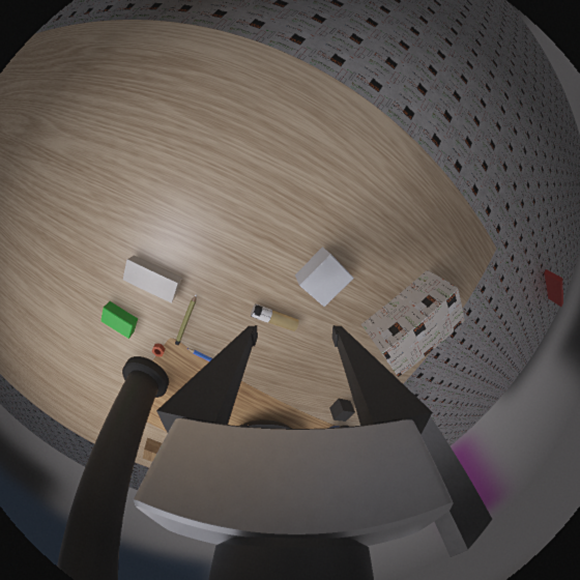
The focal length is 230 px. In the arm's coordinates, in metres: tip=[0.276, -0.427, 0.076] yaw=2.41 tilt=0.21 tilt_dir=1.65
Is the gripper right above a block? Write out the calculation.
Block: pixel (323, 277)
Where the gripper would land: (278, 271)
Error right in the picture: about 0.049 m
Error up in the picture: about 0.004 m
Picture right, in the arm's axes = (cos(yaw), sin(yaw)) = (cos(2.41), sin(2.41)) = (-0.744, 0.668)
Picture up, in the arm's axes = (-sin(yaw), cos(yaw)) = (-0.668, -0.744)
Move = error right * picture right + error up * picture up = 0.049 * (-0.744, 0.668) + 0.004 * (-0.668, -0.744) = (-0.039, 0.030) m
Goal = tip + move = (0.276, -0.427) + (-0.039, 0.030) = (0.237, -0.397) m
Distance to move = sqrt((-0.039)^2 + 0.030^2) = 0.049 m
Lined up (within 0.02 m)? 0.049 >= 0.02, so no
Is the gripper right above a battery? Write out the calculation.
Battery: pixel (274, 317)
Where the gripper would land: (278, 271)
Error right in the picture: about -0.009 m
Error up in the picture: about -0.058 m
Picture right, in the arm's axes = (cos(yaw), sin(yaw)) = (cos(2.41), sin(2.41)) = (-0.744, 0.668)
Picture up, in the arm's axes = (-sin(yaw), cos(yaw)) = (-0.668, -0.744)
Move = error right * picture right + error up * picture up = -0.009 * (-0.744, 0.668) + (-0.058) * (-0.668, -0.744) = (0.045, 0.037) m
Goal = tip + move = (0.276, -0.427) + (0.045, 0.037) = (0.321, -0.390) m
Distance to move = sqrt(0.045^2 + 0.037^2) = 0.058 m
Lined up (within 0.02 m)? 0.058 >= 0.02, so no
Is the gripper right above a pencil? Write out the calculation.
Pencil: pixel (185, 320)
Where the gripper would land: (278, 271)
Error right in the picture: about -0.134 m
Error up in the picture: about -0.060 m
Picture right, in the arm's axes = (cos(yaw), sin(yaw)) = (cos(2.41), sin(2.41)) = (-0.744, 0.668)
Picture up, in the arm's axes = (-sin(yaw), cos(yaw)) = (-0.668, -0.744)
Move = error right * picture right + error up * picture up = -0.134 * (-0.744, 0.668) + (-0.060) * (-0.668, -0.744) = (0.140, -0.045) m
Goal = tip + move = (0.276, -0.427) + (0.140, -0.045) = (0.416, -0.472) m
Distance to move = sqrt(0.140^2 + (-0.045)^2) = 0.147 m
Lined up (within 0.02 m)? 0.147 >= 0.02, so no
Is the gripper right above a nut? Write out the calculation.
Nut: pixel (156, 351)
Where the gripper would land: (278, 271)
Error right in the picture: about -0.202 m
Error up in the picture: about -0.117 m
Picture right, in the arm's axes = (cos(yaw), sin(yaw)) = (cos(2.41), sin(2.41)) = (-0.744, 0.668)
Picture up, in the arm's axes = (-sin(yaw), cos(yaw)) = (-0.668, -0.744)
Move = error right * picture right + error up * picture up = -0.202 * (-0.744, 0.668) + (-0.117) * (-0.668, -0.744) = (0.228, -0.048) m
Goal = tip + move = (0.276, -0.427) + (0.228, -0.048) = (0.504, -0.475) m
Distance to move = sqrt(0.228^2 + (-0.048)^2) = 0.233 m
Lined up (within 0.02 m)? 0.233 >= 0.02, so no
